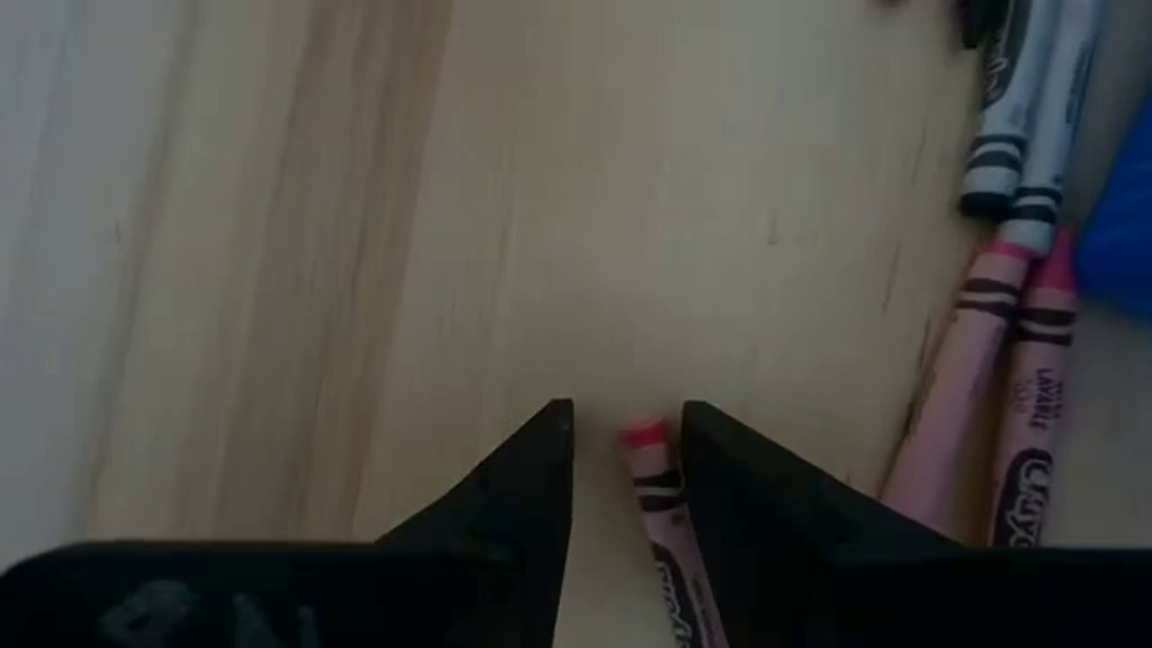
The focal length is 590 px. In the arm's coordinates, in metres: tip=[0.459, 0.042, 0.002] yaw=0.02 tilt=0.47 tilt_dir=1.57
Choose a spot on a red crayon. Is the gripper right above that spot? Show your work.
Red crayon: at (657, 513)
Spot straight below the gripper: (633, 430)
Offset right in the picture: about 0.004 m
Offset up in the picture: about -0.014 m
Picture right, in the arm's axes = (cos(yaw), sin(yaw)) = (cos(0.02), sin(0.02)) = (1.000, 0.020)
Picture up, in the arm's axes = (-sin(yaw), cos(yaw)) = (-0.020, 1.000)
Move = offset right * picture right + offset up * picture up = 0.004 * (1.000, 0.020) + (-0.014) * (-0.020, 1.000) = (0.004, -0.014) m
Goal = tip + move = (0.459, 0.042) + (0.004, -0.014) = (0.463, 0.028) m
Length of the move = sqrt(0.004^2 + (-0.014)^2) = 0.015 m
Lined up (within 0.02 m)? 0.015 < 0.02, so yes
